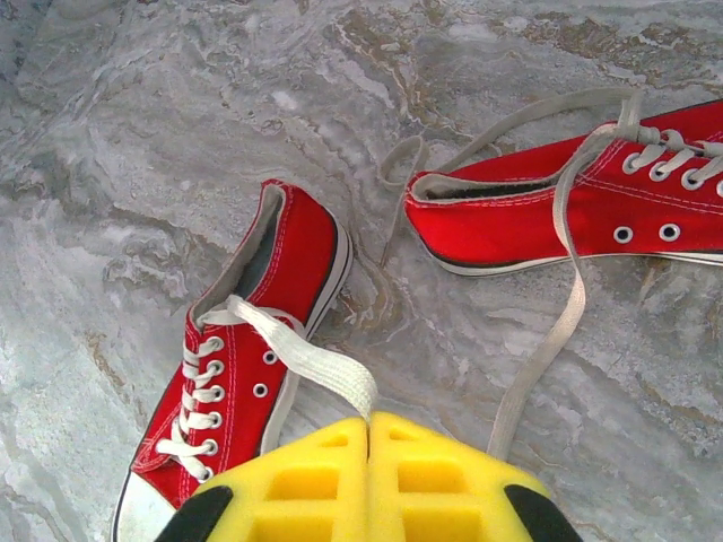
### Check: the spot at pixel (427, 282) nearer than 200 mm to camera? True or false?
False

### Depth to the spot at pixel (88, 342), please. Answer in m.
About 0.376 m

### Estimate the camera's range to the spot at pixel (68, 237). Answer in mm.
About 428 mm

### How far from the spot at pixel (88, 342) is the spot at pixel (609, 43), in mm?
About 456 mm

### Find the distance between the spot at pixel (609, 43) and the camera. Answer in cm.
About 28.0 cm

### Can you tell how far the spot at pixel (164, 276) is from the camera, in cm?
About 36.5 cm

